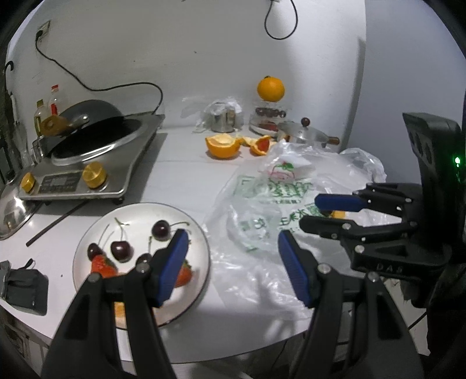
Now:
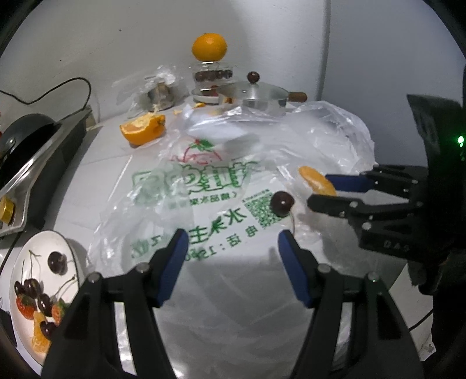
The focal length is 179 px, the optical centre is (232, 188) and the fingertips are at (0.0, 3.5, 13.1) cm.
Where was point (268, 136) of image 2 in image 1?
[320, 167]
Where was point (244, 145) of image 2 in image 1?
[305, 171]
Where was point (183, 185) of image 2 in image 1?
[266, 191]
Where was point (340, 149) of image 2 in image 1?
[362, 180]
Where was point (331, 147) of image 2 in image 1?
[357, 178]
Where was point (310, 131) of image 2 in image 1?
[348, 165]
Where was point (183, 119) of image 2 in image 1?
[279, 147]
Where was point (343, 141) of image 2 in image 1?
[367, 174]
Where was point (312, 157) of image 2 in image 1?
[346, 184]
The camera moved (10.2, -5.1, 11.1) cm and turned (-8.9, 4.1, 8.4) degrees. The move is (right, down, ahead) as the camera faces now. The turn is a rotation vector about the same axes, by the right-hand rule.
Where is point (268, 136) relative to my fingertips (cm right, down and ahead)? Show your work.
Same point in image 1: (320, 167)
Lens distortion: too large to triangulate
Depth ~ 21.9 cm
Right of the camera ~ 4.6 cm
Down from the camera ~ -6.6 cm
Offset = (right, down, depth) - fingertips = (4.6, -6.6, 21.9) - (0.0, 3.5, 13.1) = (4.6, -10.1, 8.8) cm
Between the fingers? no
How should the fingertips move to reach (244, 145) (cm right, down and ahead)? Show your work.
Same point in image 1: (305, 171)
Lens distortion: too large to triangulate
Depth ~ 22.9 cm
Right of the camera = (x - centre x) * depth / focal length = (244 - 232) * 22.9 / 179 = 1.5 cm
Down from the camera = (y - centre y) * depth / focal length = (145 - 188) * 22.9 / 179 = -5.5 cm
Offset = (right, down, depth) - fingertips = (1.5, -5.5, 22.9) - (0.0, 3.5, 13.1) = (1.5, -9.0, 9.8) cm
Between the fingers? no
